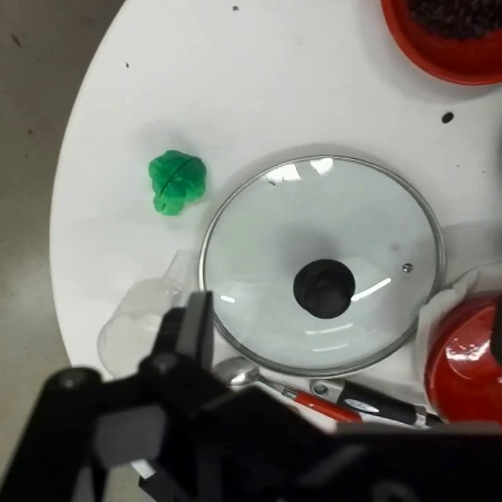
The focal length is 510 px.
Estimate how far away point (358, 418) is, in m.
0.588
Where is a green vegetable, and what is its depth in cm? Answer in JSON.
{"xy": [178, 171], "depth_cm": 43.7}
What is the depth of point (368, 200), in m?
0.492
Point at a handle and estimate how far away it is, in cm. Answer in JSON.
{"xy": [312, 401], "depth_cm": 58.7}
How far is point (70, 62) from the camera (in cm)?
111.9
